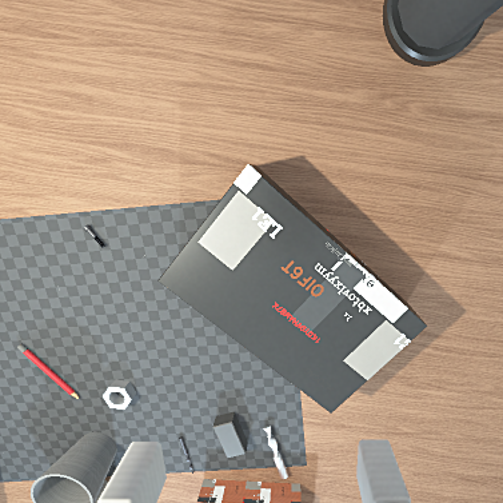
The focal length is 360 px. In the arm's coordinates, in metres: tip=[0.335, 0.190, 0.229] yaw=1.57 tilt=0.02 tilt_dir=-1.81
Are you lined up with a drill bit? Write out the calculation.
Drill bit: at (276, 454)
Spot straight below the gripper: (283, 267)
Offset right in the picture ≈ -0.017 m
Offset up in the picture ≈ -0.279 m
Picture right, in the arm's axes = (cos(yaw), sin(yaw)) = (cos(1.57), sin(1.57)) = (0.001, 1.000)
Picture up, in the arm's axes = (-sin(yaw), cos(yaw)) = (-1.000, 0.001)
Move = offset right · picture right + offset up · picture up = -0.017 · (0.001, 1.000) + (-0.279) · (-1.000, 0.001) = (0.279, -0.017) m
Target = tip + move = (0.335, 0.190) + (0.279, -0.017) = (0.614, 0.173) m
Distance to move = √(0.279² + (-0.017)²) = 0.280 m
Lined up (within 0.02 m)? 0.280 ≥ 0.02, so no
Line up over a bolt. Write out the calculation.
Bolt: at (94, 235)
Spot straight below the gripper: (283, 267)
Offset right in the picture ≈ -0.214 m
Offset up in the picture ≈ 0.022 m
Picture right, in the arm's axes = (cos(yaw), sin(yaw)) = (cos(1.57), sin(1.57)) = (0.001, 1.000)
Picture up, in the arm's axes = (-sin(yaw), cos(yaw)) = (-1.000, 0.001)
Move = offset right · picture right + offset up · picture up = -0.214 · (0.001, 1.000) + 0.022 · (-1.000, 0.001) = (-0.022, -0.214) m
Target = tip + move = (0.335, 0.190) + (-0.022, -0.214) = (0.313, -0.024) m
Distance to move = √((-0.022)² + (-0.214)²) = 0.215 m
Lined up before the move (within 0.02 m)? 0.215 ≥ 0.02, so no
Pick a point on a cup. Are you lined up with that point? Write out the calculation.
Cup: at (80, 468)
Spot straight below the gripper: (283, 267)
Offset right in the picture ≈ -0.249 m
Offset up in the picture ≈ -0.247 m
Picture right, in the arm's axes = (cos(yaw), sin(yaw)) = (cos(1.57), sin(1.57)) = (0.001, 1.000)
Picture up, in the arm's axes = (-sin(yaw), cos(yaw)) = (-1.000, 0.001)
Move = offset right · picture right + offset up · picture up = -0.249 · (0.001, 1.000) + (-0.247) · (-1.000, 0.001) = (0.247, -0.249) m
Target = tip + move = (0.335, 0.190) + (0.247, -0.249) = (0.582, -0.059) m
Distance to move = √(0.247² + (-0.249)²) = 0.351 m
Lined up (within 0.02 m)? 0.351 ≥ 0.02, so no
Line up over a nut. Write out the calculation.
Nut: at (118, 399)
Spot straight below the gripper: (283, 267)
Offset right in the picture ≈ -0.224 m
Offset up in the picture ≈ -0.193 m
Picture right, in the arm's axes = (cos(yaw), sin(yaw)) = (cos(1.57), sin(1.57)) = (0.001, 1.000)
Picture up, in the arm's axes = (-sin(yaw), cos(yaw)) = (-1.000, 0.001)
Move = offset right · picture right + offset up · picture up = -0.224 · (0.001, 1.000) + (-0.193) · (-1.000, 0.001) = (0.193, -0.224) m
Target = tip + move = (0.335, 0.190) + (0.193, -0.224) = (0.528, -0.034) m
Distance to move = √(0.193² + (-0.224)²) = 0.296 m
Lined up before the move (within 0.02 m)? 0.296 ≥ 0.02, so no
